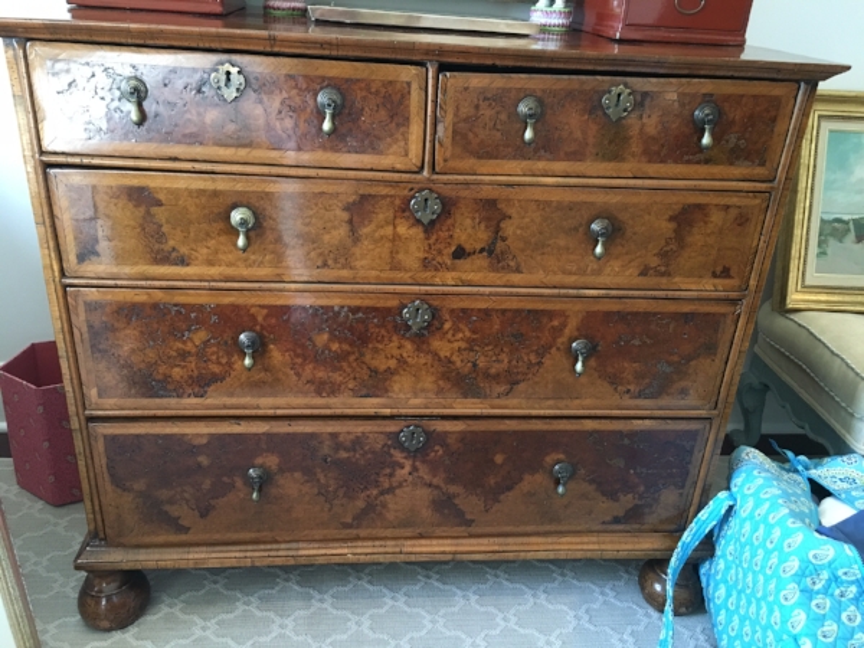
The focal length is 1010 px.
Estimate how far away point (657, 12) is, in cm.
140.5
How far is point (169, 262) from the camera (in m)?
1.316
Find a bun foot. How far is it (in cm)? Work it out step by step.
Pixel: (113, 599)
Edges: (78, 609), (149, 588)
Size in the image = √((149 − 78)² + (609 − 588)²) = 74 px
Physical size ≈ 11.0 cm
Distance from the camera = focal length × physical size ÷ size in the image = 1010 × 11.0 ÷ 74 = 150.1 cm
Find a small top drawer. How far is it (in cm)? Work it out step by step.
Pixel: (229, 107)
Edges: (33, 90), (422, 121)
Size in the image = √((422 − 33)² + (121 − 90)²) = 390 px
Physical size ≈ 48.5 cm
Distance from the camera = focal length × physical size ÷ size in the image = 1010 × 48.5 ÷ 390 = 125.6 cm
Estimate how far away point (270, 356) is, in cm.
138.3
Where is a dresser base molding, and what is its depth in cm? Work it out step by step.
Pixel: (386, 550)
Edges: (75, 559), (710, 546)
Size in the image = √((710 − 75)² + (559 − 546)²) = 635 px
Physical size ≈ 95.3 cm
Distance from the camera = focal length × physical size ÷ size in the image = 1010 × 95.3 ÷ 635 = 151.6 cm
